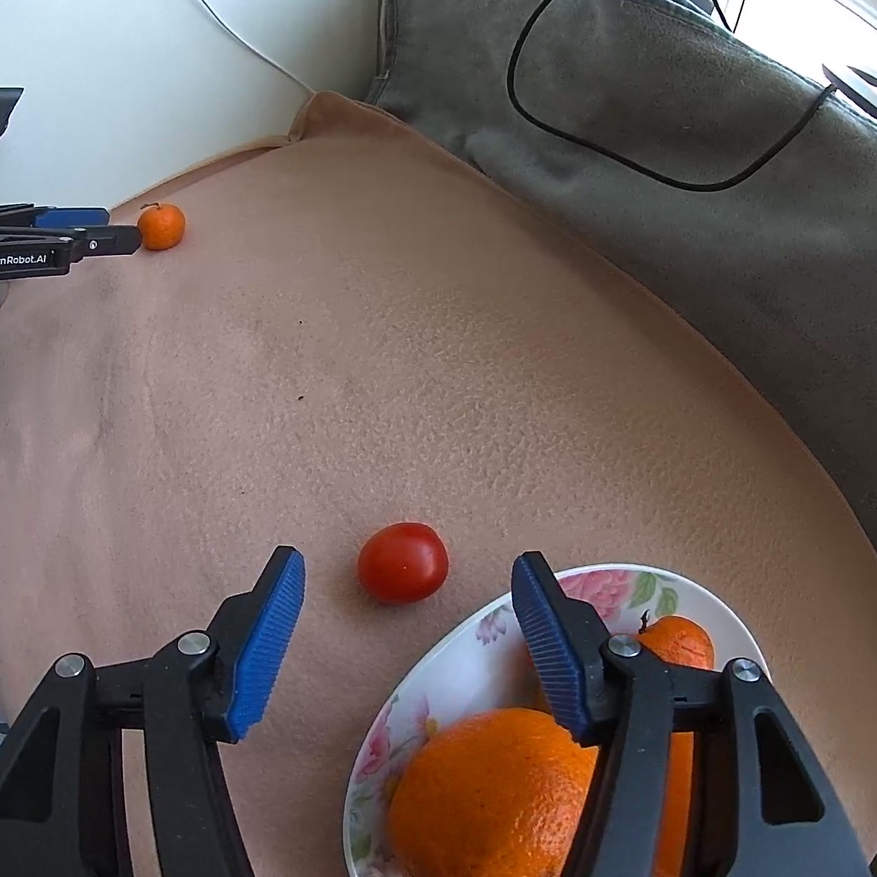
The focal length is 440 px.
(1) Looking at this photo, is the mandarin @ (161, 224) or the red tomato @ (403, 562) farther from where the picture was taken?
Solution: mandarin
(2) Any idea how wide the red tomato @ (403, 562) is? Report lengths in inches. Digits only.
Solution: 1.3
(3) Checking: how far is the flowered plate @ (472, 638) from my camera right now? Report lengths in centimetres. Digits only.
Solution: 13.4
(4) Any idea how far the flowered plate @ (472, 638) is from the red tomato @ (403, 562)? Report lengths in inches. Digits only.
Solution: 1.4
